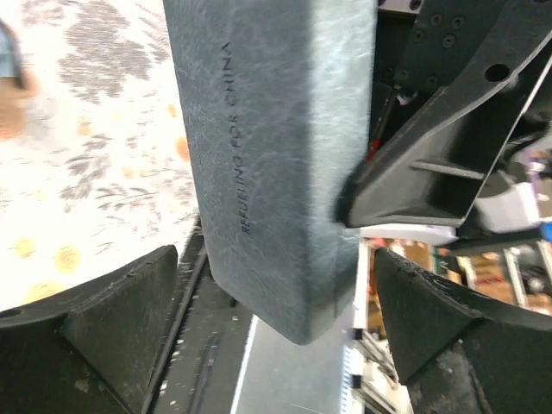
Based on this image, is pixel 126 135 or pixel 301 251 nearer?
pixel 301 251

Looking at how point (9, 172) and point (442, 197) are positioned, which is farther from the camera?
point (9, 172)

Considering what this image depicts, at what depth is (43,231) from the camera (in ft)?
0.99

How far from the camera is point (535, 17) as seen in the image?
111mm

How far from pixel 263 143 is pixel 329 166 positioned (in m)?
0.02

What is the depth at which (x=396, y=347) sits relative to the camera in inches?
4.66

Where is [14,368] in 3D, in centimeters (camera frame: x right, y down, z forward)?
(-4.6, 2.8, 5.8)

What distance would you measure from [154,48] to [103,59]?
9.6 cm

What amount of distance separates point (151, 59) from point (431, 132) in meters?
0.45

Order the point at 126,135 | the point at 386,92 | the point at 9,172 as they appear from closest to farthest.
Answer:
1. the point at 386,92
2. the point at 9,172
3. the point at 126,135

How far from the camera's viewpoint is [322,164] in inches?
4.29

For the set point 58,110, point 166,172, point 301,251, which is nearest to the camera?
point 301,251

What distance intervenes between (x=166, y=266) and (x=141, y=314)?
0.03m

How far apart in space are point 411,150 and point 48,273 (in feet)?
1.05

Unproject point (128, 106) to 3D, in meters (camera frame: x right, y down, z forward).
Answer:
(-0.183, -0.127, 0.410)

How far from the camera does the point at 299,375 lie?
594 mm

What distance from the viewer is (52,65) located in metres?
0.34

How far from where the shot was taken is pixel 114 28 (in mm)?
417

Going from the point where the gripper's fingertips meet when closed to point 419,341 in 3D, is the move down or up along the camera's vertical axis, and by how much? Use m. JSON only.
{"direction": "down", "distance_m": 0.020}

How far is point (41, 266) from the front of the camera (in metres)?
0.29

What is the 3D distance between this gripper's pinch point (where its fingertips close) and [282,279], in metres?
0.02

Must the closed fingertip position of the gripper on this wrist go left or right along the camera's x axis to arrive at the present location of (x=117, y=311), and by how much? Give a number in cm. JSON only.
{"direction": "left", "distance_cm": 4.3}

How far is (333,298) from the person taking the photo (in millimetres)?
134

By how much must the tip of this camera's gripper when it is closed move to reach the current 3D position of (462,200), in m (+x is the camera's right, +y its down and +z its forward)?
(0.085, -0.024, 0.001)

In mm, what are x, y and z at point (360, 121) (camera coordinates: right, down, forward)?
(27, -30, 111)

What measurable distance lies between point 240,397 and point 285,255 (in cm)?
41.5

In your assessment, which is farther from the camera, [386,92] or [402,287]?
[386,92]
